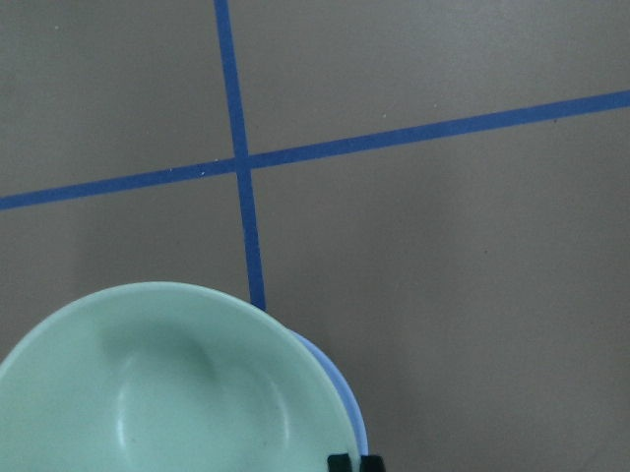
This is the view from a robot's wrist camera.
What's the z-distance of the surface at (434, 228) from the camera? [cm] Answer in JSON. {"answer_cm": 28.5}
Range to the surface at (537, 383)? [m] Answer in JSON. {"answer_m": 0.269}
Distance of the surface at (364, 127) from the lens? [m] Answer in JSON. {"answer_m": 0.297}
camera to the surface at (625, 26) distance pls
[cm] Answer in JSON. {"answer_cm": 27.6}
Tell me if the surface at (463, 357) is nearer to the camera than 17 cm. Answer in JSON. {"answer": false}
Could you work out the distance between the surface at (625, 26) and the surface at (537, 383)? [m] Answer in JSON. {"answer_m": 0.224}
